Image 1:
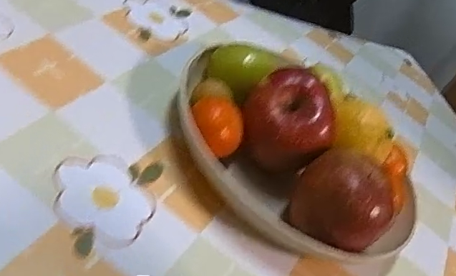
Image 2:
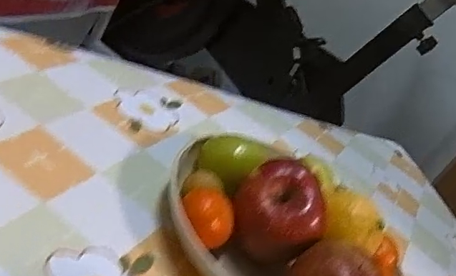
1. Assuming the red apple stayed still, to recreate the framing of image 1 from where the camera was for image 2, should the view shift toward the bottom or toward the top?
Toward the bottom.
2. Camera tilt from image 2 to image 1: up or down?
Down.
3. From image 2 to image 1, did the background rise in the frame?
Yes.
